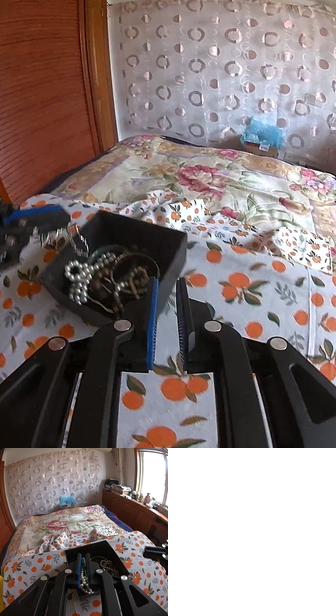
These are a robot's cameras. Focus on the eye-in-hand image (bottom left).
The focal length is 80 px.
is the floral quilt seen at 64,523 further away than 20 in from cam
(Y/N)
Y
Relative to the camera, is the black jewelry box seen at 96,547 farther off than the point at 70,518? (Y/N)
N
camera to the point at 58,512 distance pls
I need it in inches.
46.9 in
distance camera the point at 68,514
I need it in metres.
1.158 m
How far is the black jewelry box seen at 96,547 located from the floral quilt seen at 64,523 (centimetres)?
81.0 cm
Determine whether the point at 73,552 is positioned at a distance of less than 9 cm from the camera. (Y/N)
N
